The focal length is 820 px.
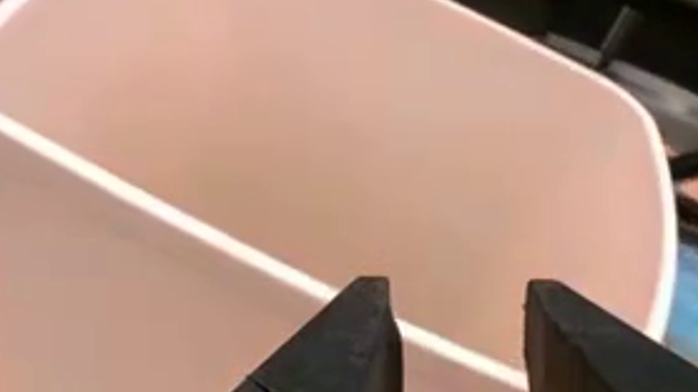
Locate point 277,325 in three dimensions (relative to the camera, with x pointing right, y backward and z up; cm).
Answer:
(-1.9, -22.1, -3.5)

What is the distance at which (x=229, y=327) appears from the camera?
0.231 metres

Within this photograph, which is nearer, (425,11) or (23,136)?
(23,136)

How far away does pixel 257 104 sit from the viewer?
375 mm

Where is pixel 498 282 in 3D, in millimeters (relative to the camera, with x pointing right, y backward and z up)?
(70, -376, -40)

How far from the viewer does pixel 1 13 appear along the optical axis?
0.247 m

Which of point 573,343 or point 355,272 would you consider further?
point 355,272

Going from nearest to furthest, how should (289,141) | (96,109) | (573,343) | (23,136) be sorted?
(573,343) → (23,136) → (96,109) → (289,141)

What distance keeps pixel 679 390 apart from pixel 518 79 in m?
0.281

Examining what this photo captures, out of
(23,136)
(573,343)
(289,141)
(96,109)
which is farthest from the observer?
(289,141)

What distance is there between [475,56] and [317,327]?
0.271 m

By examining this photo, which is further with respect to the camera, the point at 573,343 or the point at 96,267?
the point at 96,267

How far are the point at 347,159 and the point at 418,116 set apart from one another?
0.041m

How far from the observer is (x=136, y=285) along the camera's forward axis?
237 mm

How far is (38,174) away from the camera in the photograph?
22.1cm

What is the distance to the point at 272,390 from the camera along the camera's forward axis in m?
0.073

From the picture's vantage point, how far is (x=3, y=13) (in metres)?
0.247

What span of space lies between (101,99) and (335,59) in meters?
0.101

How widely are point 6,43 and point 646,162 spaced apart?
22.5 cm

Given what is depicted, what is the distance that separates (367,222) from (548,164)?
9.3 cm

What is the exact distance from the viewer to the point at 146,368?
0.263 m

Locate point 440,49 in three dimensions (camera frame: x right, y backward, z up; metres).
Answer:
(0.040, -0.347, 0.063)

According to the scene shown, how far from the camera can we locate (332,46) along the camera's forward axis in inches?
14.14
